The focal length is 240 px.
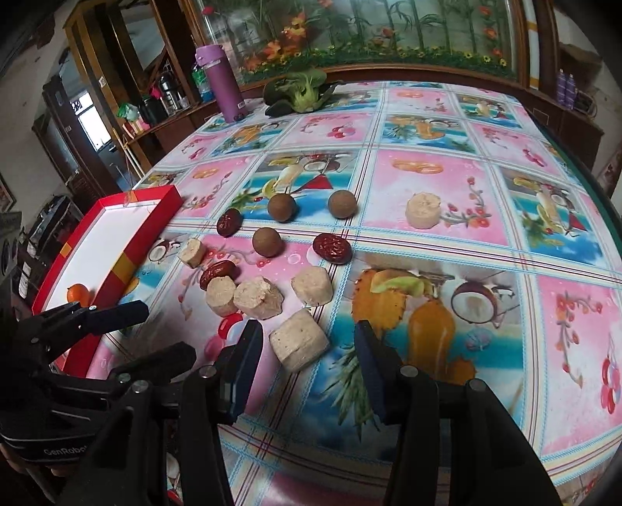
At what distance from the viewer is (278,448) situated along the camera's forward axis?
9.6cm

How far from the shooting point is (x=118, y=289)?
0.19 meters

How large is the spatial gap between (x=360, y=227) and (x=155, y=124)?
6.092ft

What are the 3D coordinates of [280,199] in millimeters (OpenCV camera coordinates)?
(-23, -53, 191)

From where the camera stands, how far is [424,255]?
0.495 feet

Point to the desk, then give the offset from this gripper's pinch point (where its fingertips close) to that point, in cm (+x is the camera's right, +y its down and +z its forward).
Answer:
(486, 249), offset (13.0, -4.7, 1.1)

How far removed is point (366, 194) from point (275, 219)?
83 mm

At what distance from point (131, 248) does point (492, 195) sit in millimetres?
369

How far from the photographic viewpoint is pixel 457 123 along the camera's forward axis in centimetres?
27.0

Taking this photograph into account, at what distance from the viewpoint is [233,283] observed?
0.16 meters

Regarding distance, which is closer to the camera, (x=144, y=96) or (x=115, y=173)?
(x=144, y=96)

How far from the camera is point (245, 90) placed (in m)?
1.11

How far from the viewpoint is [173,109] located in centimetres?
132.2

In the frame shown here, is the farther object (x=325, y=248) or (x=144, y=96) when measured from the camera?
(x=144, y=96)

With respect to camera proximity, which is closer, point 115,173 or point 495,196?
point 495,196

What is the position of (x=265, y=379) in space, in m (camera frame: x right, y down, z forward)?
(-0.024, 0.066, 0.123)

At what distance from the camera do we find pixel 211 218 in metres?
0.24

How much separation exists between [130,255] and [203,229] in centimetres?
9.1
